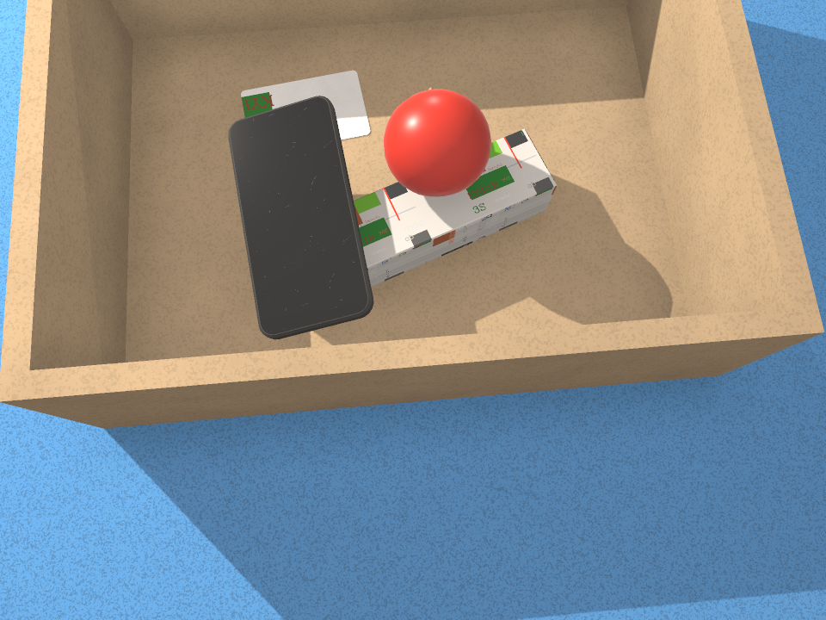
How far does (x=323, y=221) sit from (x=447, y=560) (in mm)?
219

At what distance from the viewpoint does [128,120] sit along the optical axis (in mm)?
496

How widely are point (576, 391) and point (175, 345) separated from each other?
0.264 metres

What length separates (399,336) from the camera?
461 mm

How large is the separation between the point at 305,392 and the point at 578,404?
0.599 feet

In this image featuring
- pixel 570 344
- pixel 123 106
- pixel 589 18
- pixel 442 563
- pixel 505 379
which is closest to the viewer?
pixel 570 344

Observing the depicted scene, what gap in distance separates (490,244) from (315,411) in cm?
16.2

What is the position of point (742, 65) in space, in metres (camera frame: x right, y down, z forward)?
(0.181, -0.134, 0.384)

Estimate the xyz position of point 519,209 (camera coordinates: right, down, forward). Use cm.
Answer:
(7.0, -6.6, 45.7)

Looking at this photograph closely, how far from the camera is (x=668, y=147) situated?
475 millimetres

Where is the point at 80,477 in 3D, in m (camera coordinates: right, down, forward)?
(-0.208, 0.105, 0.437)

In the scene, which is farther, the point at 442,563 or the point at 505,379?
the point at 442,563

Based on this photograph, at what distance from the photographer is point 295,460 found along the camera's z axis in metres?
0.442

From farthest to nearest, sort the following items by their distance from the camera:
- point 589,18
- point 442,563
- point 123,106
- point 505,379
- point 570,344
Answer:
point 589,18 → point 123,106 → point 442,563 → point 505,379 → point 570,344

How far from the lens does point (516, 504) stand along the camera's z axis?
17.16 inches

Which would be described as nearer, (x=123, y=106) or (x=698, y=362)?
(x=698, y=362)

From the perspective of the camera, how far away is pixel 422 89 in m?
0.511

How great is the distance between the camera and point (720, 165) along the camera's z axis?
0.406 m

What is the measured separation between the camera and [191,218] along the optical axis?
48.2 centimetres

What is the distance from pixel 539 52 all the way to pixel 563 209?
4.98 inches

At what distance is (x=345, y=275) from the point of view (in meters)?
0.409

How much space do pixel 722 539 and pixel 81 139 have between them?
45.8 centimetres

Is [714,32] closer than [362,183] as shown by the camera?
Yes
